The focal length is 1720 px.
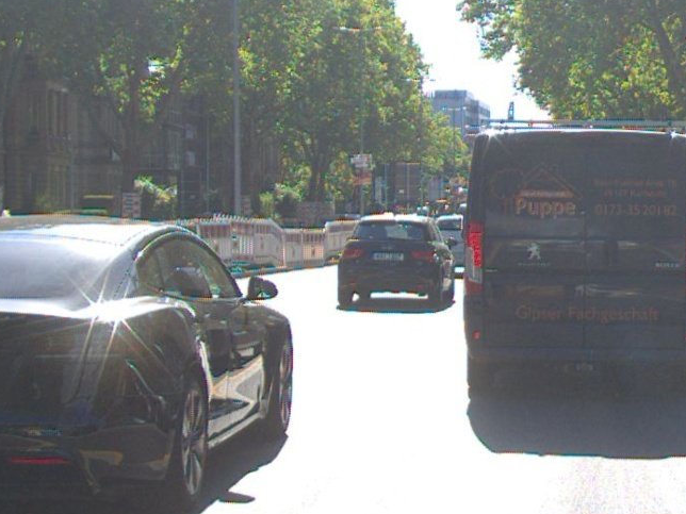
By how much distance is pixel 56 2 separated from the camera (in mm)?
54590

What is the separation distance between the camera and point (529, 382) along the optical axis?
45.1ft

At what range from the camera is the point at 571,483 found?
32.3 ft

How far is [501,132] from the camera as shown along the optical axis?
53.4ft

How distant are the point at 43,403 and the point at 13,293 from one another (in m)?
0.58

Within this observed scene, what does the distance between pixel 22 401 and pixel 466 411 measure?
20.2 ft

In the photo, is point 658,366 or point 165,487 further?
point 658,366

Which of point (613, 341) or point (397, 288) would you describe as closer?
point (613, 341)

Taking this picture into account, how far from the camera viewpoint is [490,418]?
13.0 meters

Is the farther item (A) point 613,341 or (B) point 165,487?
(A) point 613,341

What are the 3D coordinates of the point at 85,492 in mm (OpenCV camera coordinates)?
(-1100, 973, 7794)

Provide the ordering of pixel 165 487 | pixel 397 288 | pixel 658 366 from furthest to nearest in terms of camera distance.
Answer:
pixel 397 288 → pixel 658 366 → pixel 165 487

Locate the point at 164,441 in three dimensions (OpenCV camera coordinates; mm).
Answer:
(-817, 818, 8295)

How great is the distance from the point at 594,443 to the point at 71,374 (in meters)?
4.79

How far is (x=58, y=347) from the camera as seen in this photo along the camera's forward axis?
7.76 m

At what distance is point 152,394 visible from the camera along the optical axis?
8195 millimetres

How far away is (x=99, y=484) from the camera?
7838 millimetres

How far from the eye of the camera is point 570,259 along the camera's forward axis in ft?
45.2

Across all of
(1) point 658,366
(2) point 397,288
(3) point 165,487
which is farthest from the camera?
(2) point 397,288

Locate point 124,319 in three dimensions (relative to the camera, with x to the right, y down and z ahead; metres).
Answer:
(-1.01, 0.28, 8.36)

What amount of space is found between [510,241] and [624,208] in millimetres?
946

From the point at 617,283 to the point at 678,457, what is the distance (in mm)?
3082

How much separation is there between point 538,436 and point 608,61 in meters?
42.5
